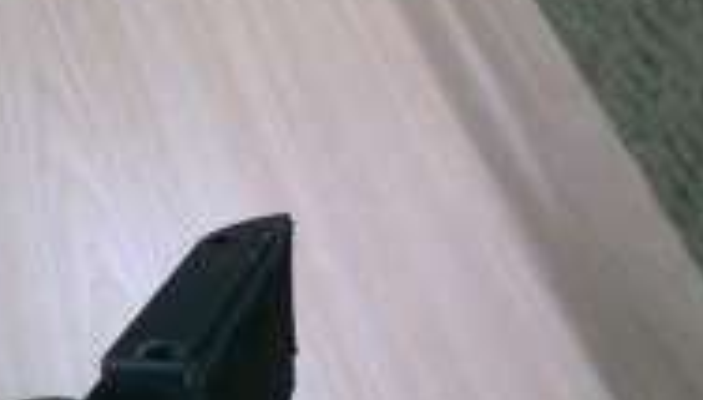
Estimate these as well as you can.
<question>Which is the more distant of point (450, 166) and the tabletop at pixel (162, 61)?
A: point (450, 166) B: the tabletop at pixel (162, 61)</question>
<answer>B: the tabletop at pixel (162, 61)</answer>
<question>What's the range from the camera to point (121, 147)?
A: 5.7 inches B: 11.7 inches</question>
<answer>B: 11.7 inches</answer>
<question>Estimate depth: point (162, 173).
A: 11.4 inches B: 5.1 inches C: 7.6 inches D: 3.4 inches</question>
<answer>A: 11.4 inches</answer>
<question>So is point (237, 185) further from the camera than 20 inches, would you say?
A: No B: Yes</question>
<answer>A: No</answer>
<question>What's the camera depth reading for point (461, 39)?
A: 17.2 inches B: 7.1 inches C: 11.1 inches</question>
<answer>C: 11.1 inches</answer>
